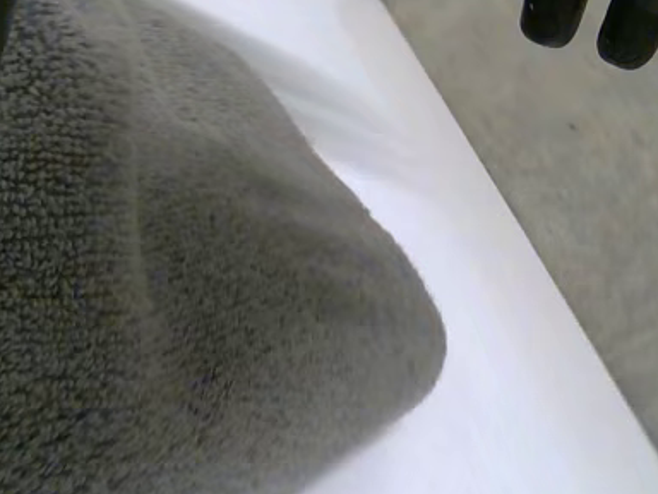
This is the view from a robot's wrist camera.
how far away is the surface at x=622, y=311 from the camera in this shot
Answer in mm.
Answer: ~610 millimeters.
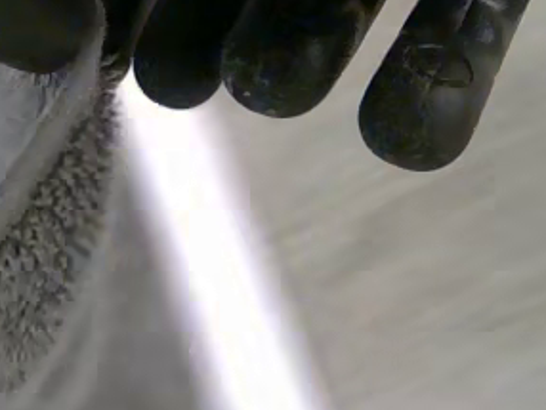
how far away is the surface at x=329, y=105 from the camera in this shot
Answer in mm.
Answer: ~689 millimeters.
